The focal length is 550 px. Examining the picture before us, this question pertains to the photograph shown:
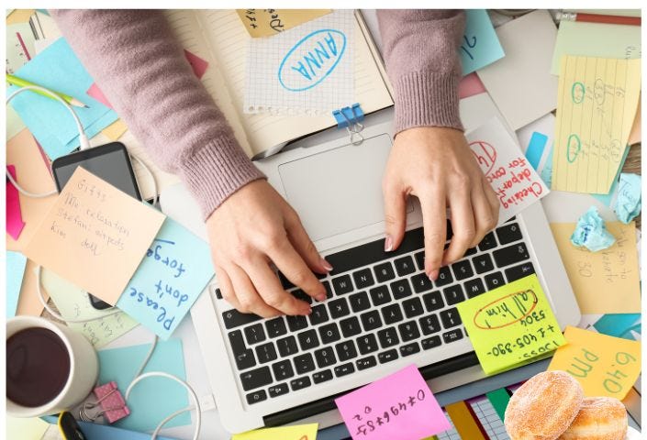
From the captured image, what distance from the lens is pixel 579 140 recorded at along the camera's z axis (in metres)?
0.67

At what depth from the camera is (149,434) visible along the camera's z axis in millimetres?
631

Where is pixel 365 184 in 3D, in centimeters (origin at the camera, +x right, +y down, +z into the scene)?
(5, -4, 64)

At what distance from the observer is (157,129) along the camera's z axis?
611 millimetres

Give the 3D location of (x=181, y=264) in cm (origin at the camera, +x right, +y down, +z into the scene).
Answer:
(-17, 5, 64)

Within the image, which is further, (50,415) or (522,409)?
(50,415)

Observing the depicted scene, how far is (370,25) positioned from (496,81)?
173 millimetres

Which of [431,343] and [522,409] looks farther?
[431,343]

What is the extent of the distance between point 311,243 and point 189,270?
0.15 meters

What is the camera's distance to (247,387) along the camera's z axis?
61 cm

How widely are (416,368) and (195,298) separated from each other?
0.26 metres

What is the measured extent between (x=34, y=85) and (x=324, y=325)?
18.2 inches

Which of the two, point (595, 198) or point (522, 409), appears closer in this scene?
point (522, 409)

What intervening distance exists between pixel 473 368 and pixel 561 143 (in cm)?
29

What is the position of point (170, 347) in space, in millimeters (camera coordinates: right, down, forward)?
(-183, 153, 651)

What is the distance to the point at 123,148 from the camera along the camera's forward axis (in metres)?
0.66

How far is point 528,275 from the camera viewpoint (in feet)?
2.04

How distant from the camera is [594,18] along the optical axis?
2.24 ft

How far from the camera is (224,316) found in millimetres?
618

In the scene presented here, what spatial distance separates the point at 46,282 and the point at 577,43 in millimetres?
716

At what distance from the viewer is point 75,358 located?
0.59 m
